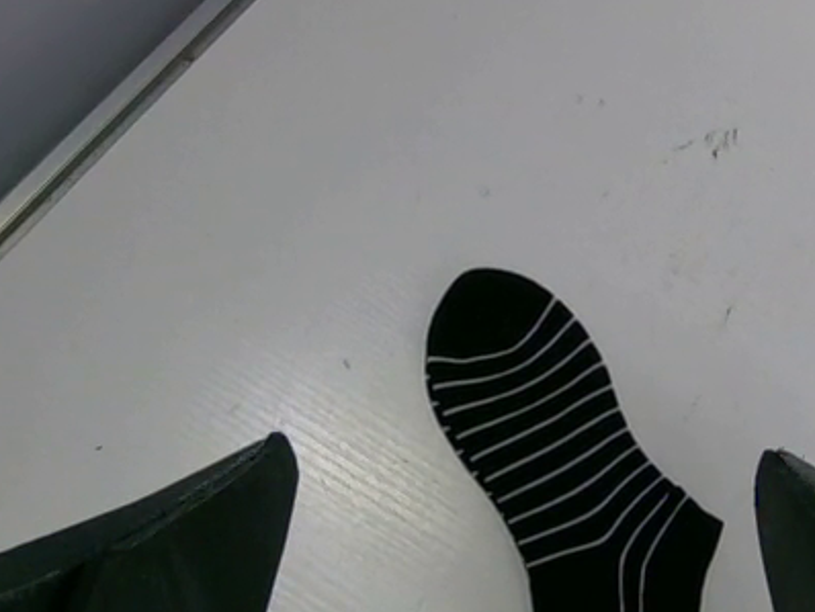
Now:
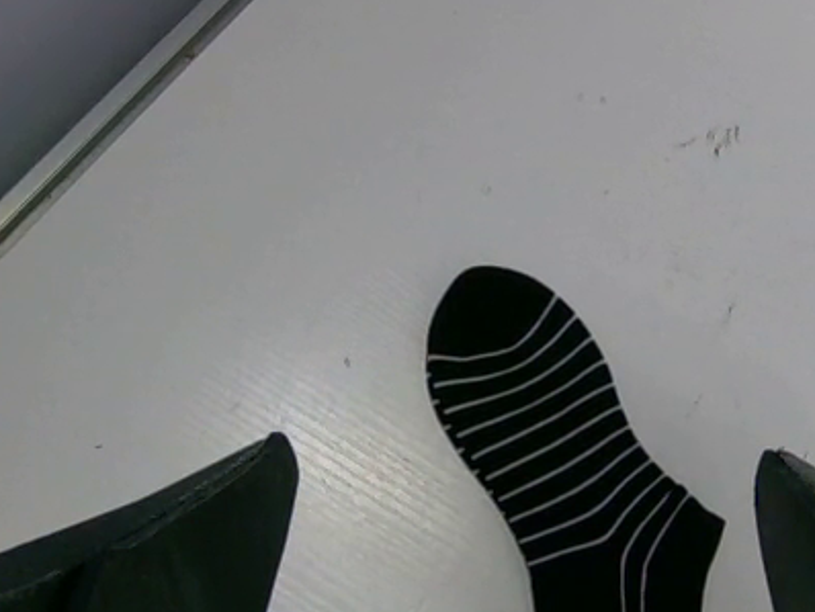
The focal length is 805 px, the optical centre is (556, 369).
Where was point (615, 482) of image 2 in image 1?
[614, 483]
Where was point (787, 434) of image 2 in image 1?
[785, 436]
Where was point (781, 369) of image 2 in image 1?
[779, 371]
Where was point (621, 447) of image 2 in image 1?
[620, 448]
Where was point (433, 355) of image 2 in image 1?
[432, 356]
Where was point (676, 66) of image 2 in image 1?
[675, 69]
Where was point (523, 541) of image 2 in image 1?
[521, 542]
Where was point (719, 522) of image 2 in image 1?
[717, 524]
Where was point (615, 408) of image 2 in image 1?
[613, 409]
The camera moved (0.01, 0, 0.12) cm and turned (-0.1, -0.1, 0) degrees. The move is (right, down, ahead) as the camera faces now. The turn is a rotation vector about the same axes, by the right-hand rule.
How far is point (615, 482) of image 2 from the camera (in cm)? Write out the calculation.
Match in image 1: (614, 483)
Lens distortion: small
With the camera's turn undone = (614, 483) rotated by (0.1, 0.1, 0) degrees = (615, 482)
Disparity in x = 615 - 615 = 0 px, too small to triangulate
Estimated depth ≈ 38.0 cm
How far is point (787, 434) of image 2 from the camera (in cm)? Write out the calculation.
Match in image 1: (785, 436)
Lens distortion: small
With the camera's turn undone = (785, 436) rotated by (0.1, 0.1, 0) degrees = (786, 435)
Disparity in x = 786 - 787 = -1 px, too small to triangulate
Estimated depth ≈ 41.1 cm
